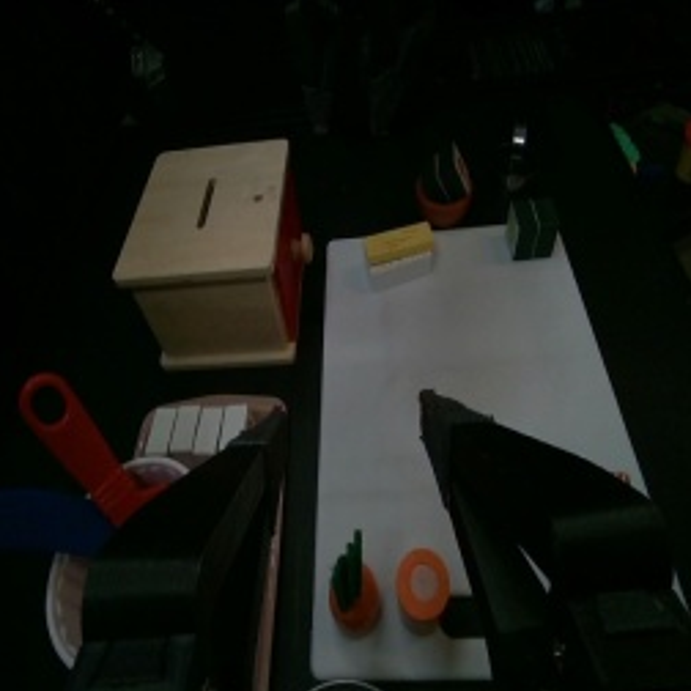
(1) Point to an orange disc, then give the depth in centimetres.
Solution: x=420, y=582, 27cm
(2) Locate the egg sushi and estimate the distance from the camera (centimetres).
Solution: x=398, y=250, 40cm
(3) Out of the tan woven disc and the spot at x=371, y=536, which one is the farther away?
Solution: I can't spot any tan woven disc.
